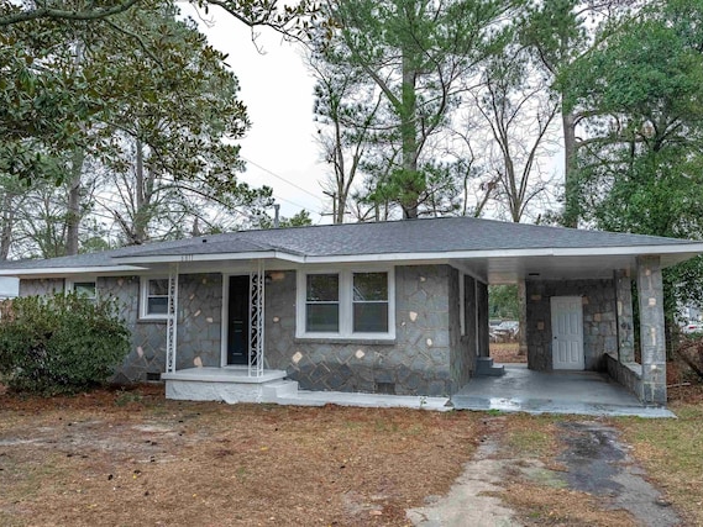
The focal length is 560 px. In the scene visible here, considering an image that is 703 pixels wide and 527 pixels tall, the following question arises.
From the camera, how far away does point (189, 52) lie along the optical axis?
615 cm

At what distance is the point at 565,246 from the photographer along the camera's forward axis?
27.0ft

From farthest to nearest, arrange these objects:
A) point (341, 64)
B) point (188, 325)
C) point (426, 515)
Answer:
point (341, 64) → point (188, 325) → point (426, 515)

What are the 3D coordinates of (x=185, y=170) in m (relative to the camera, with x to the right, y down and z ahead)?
(-1.83, -1.03, 6.20)

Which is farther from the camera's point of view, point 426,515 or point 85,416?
point 85,416

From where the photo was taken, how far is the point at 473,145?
21.8 m

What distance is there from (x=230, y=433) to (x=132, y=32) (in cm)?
478

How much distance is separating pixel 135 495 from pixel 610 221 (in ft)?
42.9

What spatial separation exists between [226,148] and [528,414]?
5713 millimetres

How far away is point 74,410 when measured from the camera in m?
8.82

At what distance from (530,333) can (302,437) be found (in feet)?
31.3

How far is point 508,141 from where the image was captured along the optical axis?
2146 centimetres

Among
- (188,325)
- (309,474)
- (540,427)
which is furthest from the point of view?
(188,325)

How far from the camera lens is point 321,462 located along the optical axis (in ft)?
18.6

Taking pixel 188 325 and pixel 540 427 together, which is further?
pixel 188 325

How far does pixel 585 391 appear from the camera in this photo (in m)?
10.2

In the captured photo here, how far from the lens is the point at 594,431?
7.19m

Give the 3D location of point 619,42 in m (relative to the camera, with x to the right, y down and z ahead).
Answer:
(6.34, -5.23, 13.26)

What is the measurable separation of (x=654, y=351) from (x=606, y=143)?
896 cm

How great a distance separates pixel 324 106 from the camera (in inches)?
647

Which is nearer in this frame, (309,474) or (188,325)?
(309,474)

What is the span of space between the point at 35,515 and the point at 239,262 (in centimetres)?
557

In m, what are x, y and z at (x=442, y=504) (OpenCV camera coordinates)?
(0.72, 1.91, 4.44)
